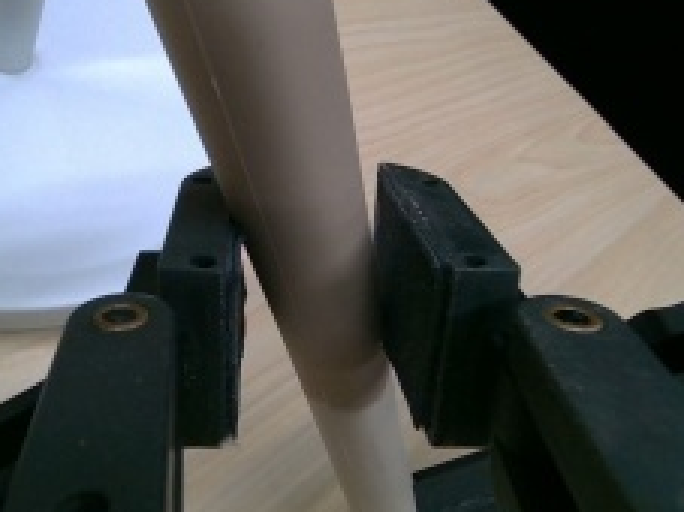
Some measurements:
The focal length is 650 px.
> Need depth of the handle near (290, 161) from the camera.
0.082 metres
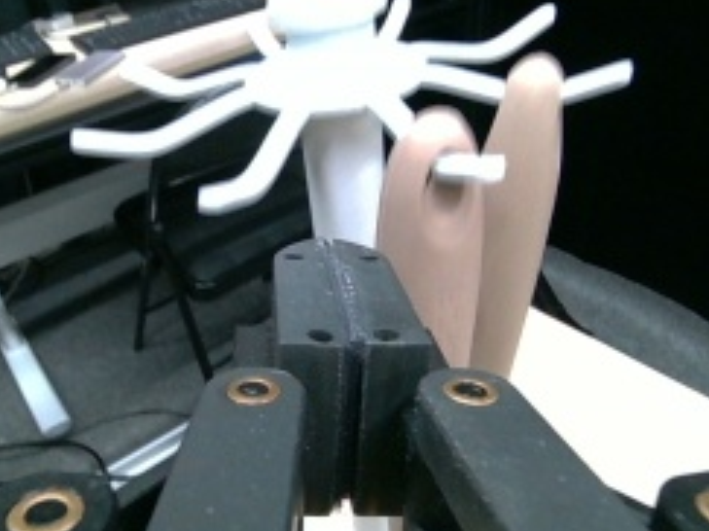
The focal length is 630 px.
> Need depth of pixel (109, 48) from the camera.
1.269 metres
